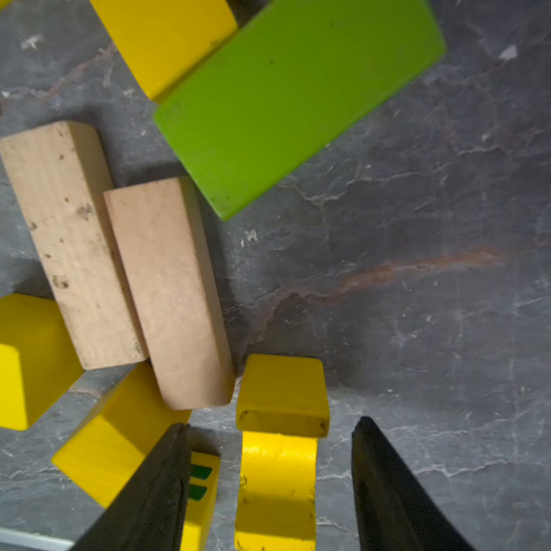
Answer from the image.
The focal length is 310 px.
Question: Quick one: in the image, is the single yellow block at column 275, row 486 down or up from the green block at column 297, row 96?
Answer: Down

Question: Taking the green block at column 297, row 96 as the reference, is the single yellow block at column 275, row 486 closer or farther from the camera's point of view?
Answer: Farther

